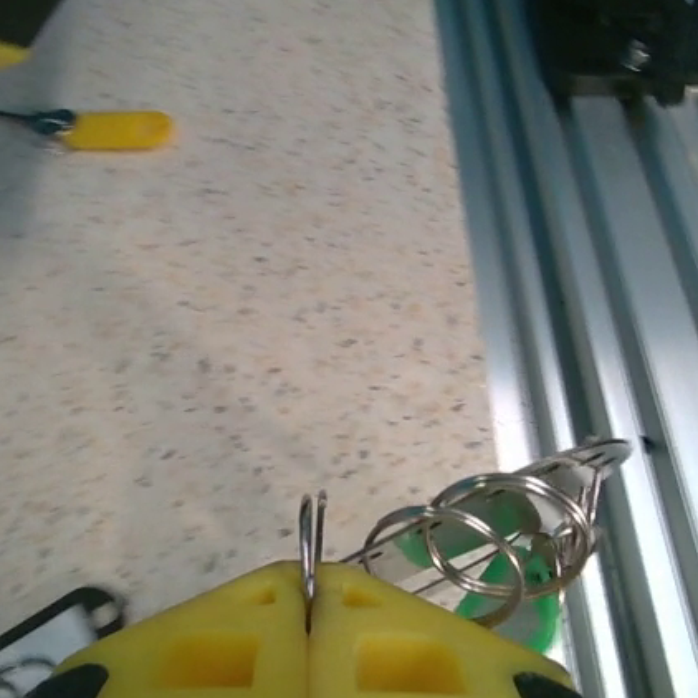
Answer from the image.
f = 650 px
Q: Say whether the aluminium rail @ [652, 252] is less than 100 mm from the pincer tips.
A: No
